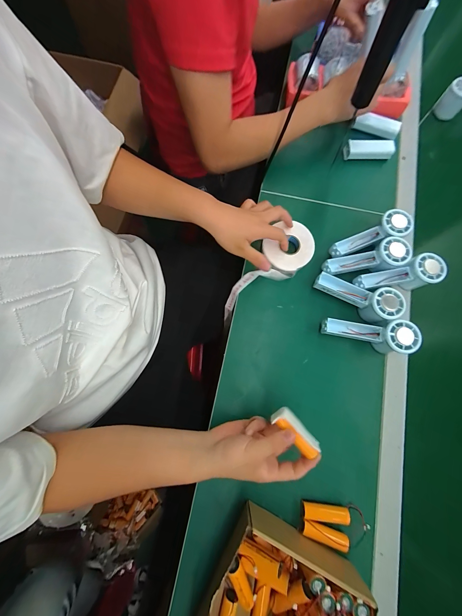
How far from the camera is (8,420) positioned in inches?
9.49

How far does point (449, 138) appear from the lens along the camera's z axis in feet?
2.23

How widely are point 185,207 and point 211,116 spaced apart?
188mm

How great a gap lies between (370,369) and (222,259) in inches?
18.96

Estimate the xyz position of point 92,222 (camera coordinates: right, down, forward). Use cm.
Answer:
(-16.5, -10.2, 28.4)

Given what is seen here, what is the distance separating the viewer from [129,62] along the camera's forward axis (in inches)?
53.05

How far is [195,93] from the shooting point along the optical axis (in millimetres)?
403

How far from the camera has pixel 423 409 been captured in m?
0.97

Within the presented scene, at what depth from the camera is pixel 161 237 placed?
2.325ft

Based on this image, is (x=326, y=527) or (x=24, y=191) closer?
(x=24, y=191)

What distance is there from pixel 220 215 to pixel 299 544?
508mm

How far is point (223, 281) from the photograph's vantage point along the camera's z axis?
739mm

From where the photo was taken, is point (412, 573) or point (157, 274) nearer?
point (157, 274)

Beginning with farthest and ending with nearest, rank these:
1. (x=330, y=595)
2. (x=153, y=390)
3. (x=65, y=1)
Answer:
(x=65, y=1) → (x=153, y=390) → (x=330, y=595)

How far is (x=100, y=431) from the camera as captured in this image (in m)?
0.37

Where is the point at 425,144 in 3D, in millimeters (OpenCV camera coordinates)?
(534, -448, 652)

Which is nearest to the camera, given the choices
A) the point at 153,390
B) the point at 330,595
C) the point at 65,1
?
the point at 330,595

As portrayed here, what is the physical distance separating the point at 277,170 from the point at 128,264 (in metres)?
0.38

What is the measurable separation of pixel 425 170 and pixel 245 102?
589 mm

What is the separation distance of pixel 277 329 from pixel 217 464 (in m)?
0.25

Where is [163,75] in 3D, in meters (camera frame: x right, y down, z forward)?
(-0.133, -0.454, 0.464)

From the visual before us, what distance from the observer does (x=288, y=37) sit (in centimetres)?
61.3

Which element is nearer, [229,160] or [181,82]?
[181,82]
